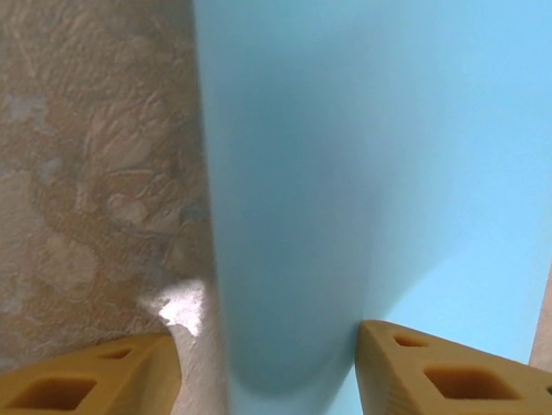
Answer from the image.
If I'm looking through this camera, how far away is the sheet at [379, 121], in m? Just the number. 0.082
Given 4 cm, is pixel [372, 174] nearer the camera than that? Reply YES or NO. NO
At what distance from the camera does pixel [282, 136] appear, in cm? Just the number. 7.7
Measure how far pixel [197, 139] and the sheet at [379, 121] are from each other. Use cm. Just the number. 3.5
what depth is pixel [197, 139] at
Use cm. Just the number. 7.2
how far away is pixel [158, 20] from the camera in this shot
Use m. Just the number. 0.062
